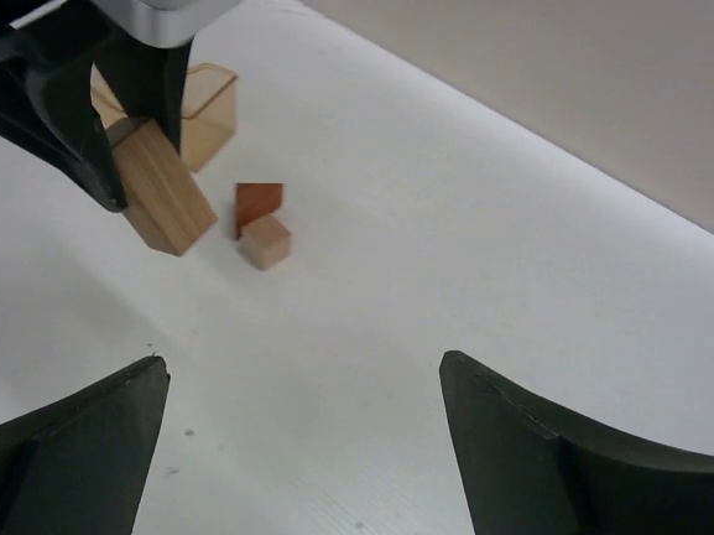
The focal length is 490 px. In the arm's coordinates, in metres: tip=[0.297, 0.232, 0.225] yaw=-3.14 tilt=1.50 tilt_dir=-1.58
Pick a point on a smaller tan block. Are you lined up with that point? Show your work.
Smaller tan block: at (264, 238)
Spot straight below the gripper: (282, 515)
Offset right in the image ≈ -0.024 m
Offset up in the image ≈ 0.202 m
Image right, in the arm's axes = (cos(yaw), sin(yaw)) = (cos(-3.14), sin(-3.14)) = (-1.000, -0.002)
Image up, in the arm's axes = (-sin(yaw), cos(yaw)) = (0.002, -1.000)
Move = offset right * image right + offset up * image up = -0.024 * (-1.000, -0.002) + 0.202 * (0.002, -1.000) = (0.024, -0.202) m
Goal = tip + move = (0.297, 0.232) + (0.024, -0.202) = (0.321, 0.030) m
Length of the move = sqrt(0.024^2 + (-0.202)^2) = 0.203 m
Lined up (within 0.02 m)? 0.203 >= 0.02, so no
